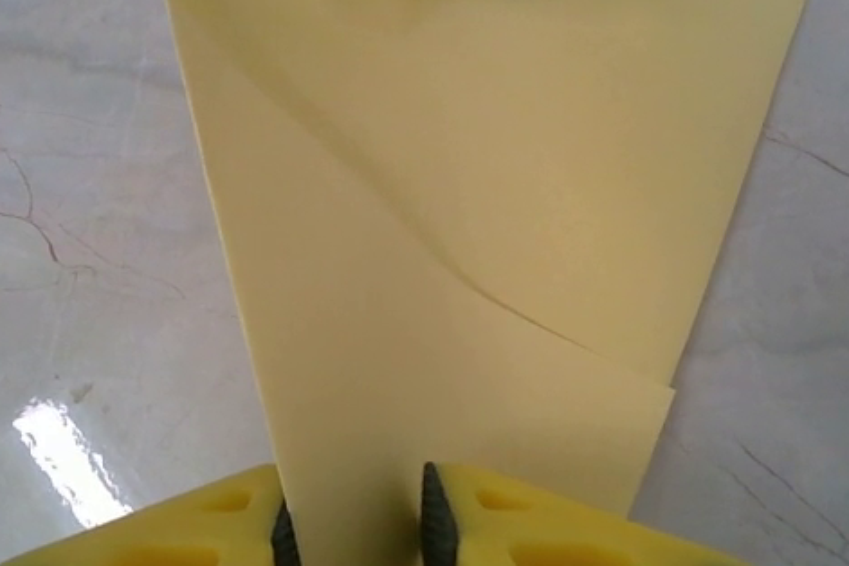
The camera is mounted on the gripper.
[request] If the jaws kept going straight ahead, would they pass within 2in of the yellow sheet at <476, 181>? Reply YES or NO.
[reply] YES
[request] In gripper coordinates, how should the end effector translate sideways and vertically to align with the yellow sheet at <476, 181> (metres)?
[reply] 0.019m to the right and 0.027m up
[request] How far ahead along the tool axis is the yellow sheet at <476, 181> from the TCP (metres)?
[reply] 0.046m
